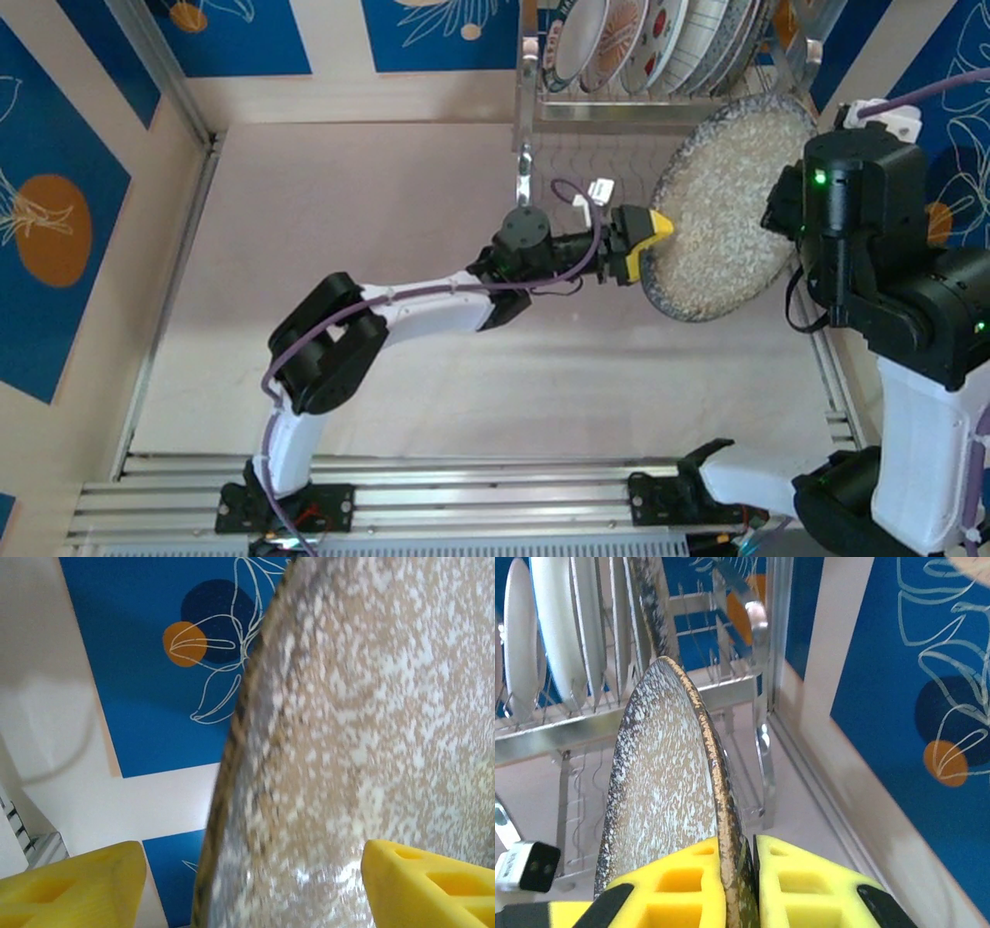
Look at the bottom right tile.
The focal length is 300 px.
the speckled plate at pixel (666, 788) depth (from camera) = 6.9in
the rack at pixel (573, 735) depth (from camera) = 12.2in
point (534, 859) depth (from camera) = 10.7in
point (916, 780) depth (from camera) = 16.9in
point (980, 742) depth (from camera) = 12.7in
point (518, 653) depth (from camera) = 11.3in
